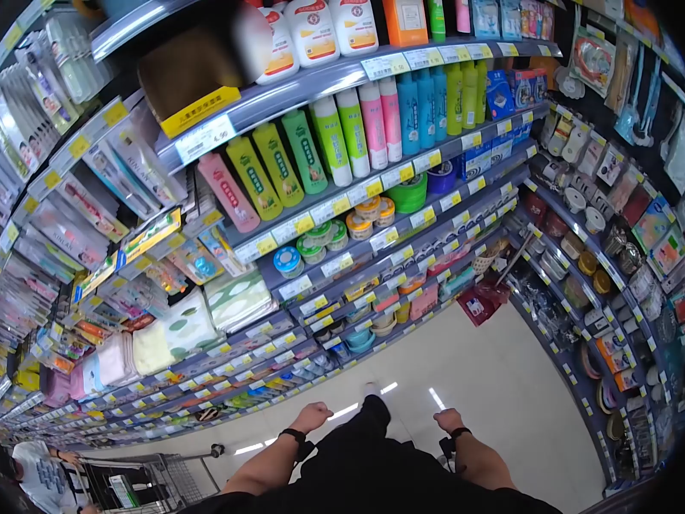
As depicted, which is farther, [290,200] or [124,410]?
[124,410]

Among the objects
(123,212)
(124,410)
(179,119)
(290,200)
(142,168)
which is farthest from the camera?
(124,410)

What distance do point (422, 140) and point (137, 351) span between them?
1.093m

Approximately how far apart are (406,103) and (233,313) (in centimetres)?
67.7

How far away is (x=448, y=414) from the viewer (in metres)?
0.638

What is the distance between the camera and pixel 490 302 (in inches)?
63.50

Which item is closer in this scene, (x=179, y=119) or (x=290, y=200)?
(x=179, y=119)

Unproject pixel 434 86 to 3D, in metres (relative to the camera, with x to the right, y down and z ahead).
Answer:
(0.201, -0.354, 0.444)

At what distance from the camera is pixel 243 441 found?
1.469 m

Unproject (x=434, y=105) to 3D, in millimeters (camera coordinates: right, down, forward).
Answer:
(205, -322, 475)

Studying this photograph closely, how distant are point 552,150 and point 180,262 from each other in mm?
1642

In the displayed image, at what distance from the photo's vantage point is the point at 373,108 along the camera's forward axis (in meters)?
0.419

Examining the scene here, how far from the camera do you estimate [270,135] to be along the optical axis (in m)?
0.393

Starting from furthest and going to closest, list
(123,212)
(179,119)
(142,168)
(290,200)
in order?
1. (123,212)
2. (290,200)
3. (142,168)
4. (179,119)

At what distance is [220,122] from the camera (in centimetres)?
29.4

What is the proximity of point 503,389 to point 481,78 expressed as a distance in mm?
2040

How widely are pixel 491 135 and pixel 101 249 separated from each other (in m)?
1.081

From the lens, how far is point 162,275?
54.9 cm

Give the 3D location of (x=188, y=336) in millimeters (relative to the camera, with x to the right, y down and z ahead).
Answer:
(-458, 246, 665)

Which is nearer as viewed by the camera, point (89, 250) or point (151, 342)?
point (89, 250)

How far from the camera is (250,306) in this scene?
27.26 inches

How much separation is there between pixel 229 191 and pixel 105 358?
0.838 metres

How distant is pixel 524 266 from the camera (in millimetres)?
1520
